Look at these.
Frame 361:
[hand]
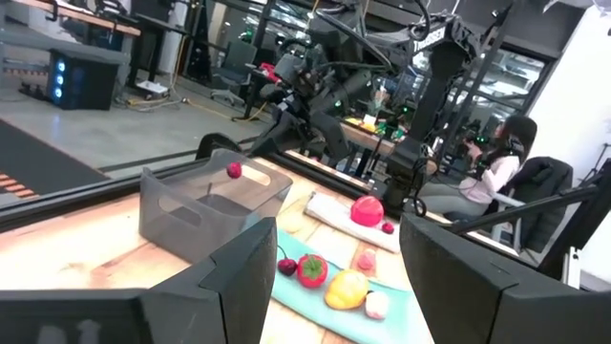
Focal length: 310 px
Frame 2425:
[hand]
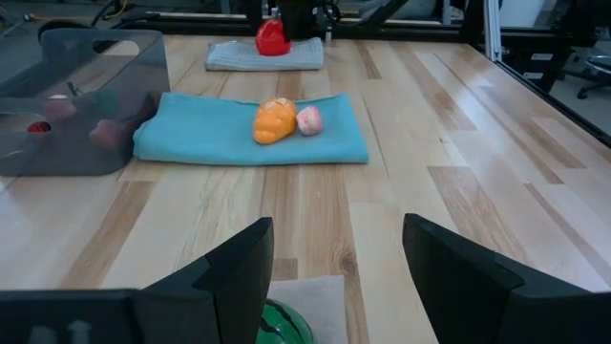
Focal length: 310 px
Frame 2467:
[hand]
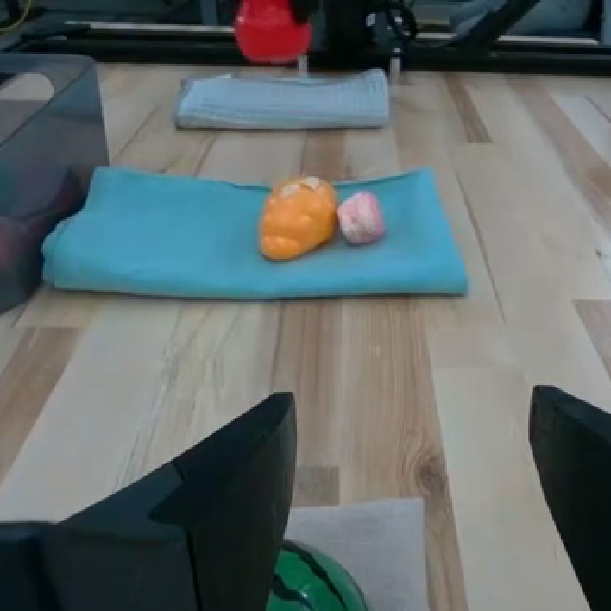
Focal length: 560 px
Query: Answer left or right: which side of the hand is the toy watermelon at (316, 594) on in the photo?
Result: left
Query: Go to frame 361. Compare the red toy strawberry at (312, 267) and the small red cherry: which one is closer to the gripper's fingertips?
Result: the red toy strawberry
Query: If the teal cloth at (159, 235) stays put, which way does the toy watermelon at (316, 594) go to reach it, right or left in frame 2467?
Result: left
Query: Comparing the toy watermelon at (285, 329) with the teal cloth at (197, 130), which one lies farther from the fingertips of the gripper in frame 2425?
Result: the teal cloth
